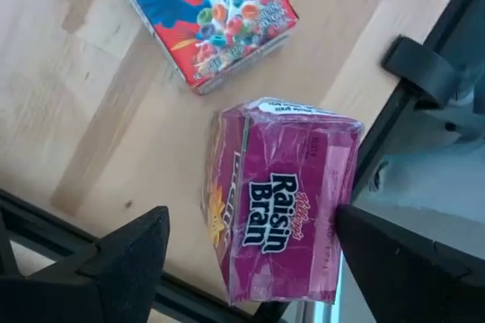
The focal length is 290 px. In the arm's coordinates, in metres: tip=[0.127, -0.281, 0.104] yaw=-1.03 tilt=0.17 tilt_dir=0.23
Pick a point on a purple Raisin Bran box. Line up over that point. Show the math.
Purple Raisin Bran box: at (284, 144)
Going straight down, the gripper lands at: (250, 215)
Offset right in the picture ≈ 0.010 m
Offset up in the picture ≈ 0.027 m
Picture right, in the arm's axes = (cos(yaw), sin(yaw)) = (cos(-1.03), sin(-1.03)) = (0.515, -0.857)
Picture up, in the arm's axes = (-sin(yaw), cos(yaw)) = (0.857, 0.515)
Move = offset right * picture right + offset up * picture up = 0.010 * (0.515, -0.857) + 0.027 * (0.857, 0.515) = (0.028, 0.005) m
Target = tip + move = (0.127, -0.281) + (0.028, 0.005) = (0.155, -0.276) m
Length of the move = sqrt(0.028^2 + 0.005^2) = 0.028 m
Lined up to begin with (within 0.02 m)? 0.028 >= 0.02, so no
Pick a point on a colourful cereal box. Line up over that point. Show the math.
Colourful cereal box: at (214, 34)
Going straight down, the gripper lands at: (250, 215)
Offset right in the picture ≈ -0.011 m
Offset up in the picture ≈ 0.080 m
Picture right, in the arm's axes = (cos(yaw), sin(yaw)) = (cos(-1.03), sin(-1.03)) = (0.515, -0.857)
Picture up, in the arm's axes = (-sin(yaw), cos(yaw)) = (0.857, 0.515)
Move = offset right * picture right + offset up * picture up = -0.011 * (0.515, -0.857) + 0.080 * (0.857, 0.515) = (0.063, 0.051) m
Target = tip + move = (0.127, -0.281) + (0.063, 0.051) = (0.190, -0.230) m
Length of the move = sqrt(0.063^2 + 0.051^2) = 0.081 m
Lined up to begin with (within 0.02 m)? 0.081 >= 0.02, so no
